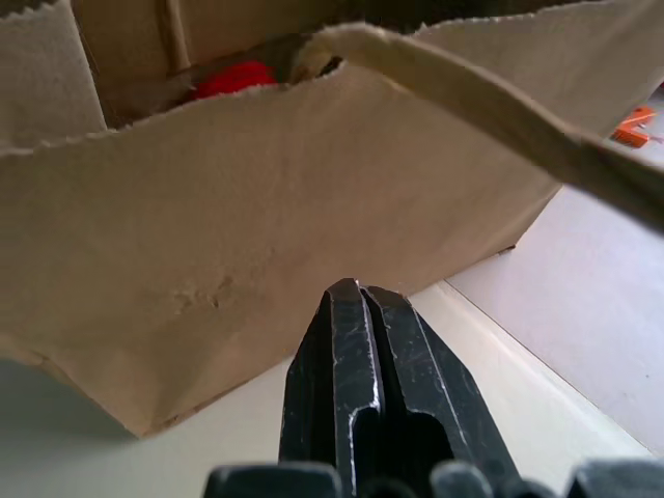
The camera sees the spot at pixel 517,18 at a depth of 0.092 metres.
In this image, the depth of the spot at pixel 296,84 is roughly 0.075 metres.
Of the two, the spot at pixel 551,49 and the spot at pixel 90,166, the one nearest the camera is the spot at pixel 90,166.
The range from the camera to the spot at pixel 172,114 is 0.069 metres.
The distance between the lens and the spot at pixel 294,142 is 0.086 metres.
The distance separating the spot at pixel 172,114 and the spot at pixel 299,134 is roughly 0.026 metres.
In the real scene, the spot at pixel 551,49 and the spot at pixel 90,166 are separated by 0.116 metres, point to point.
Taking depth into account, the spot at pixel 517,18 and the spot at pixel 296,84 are 0.056 metres apart.
